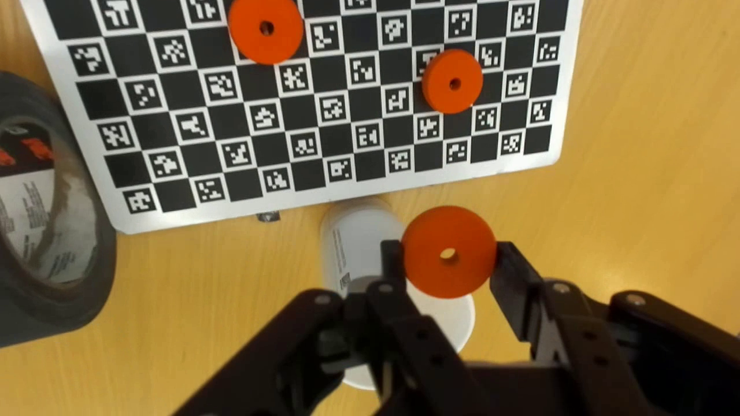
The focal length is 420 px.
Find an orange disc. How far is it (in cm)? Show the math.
Location: (448, 240)
Endpoints: (445, 206), (453, 297)
Span in the image = √((453 − 445)² + (297 − 206)²) = 91 px
True span ≈ 3.5 cm
Distance = focal length × true span / span in the image = 420 × 3.5 / 91 = 16.2 cm
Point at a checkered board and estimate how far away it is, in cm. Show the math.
Location: (222, 136)
Endpoints: (68, 116), (565, 116)
Span in the image = 565 − 68 = 497 px
True span ≈ 29.9 cm
Distance = focal length × true span / span in the image = 420 × 29.9 / 497 = 25.3 cm
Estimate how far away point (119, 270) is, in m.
0.29
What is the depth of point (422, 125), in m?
0.27
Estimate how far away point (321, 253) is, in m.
0.28
